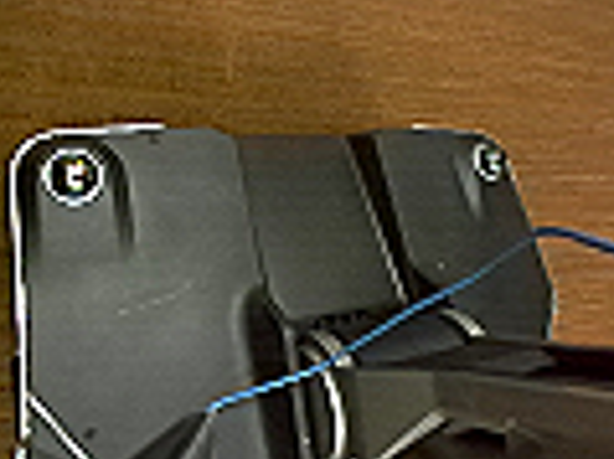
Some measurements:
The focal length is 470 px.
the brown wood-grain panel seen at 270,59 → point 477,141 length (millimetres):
334
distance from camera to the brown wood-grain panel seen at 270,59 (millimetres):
732
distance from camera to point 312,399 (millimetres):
404
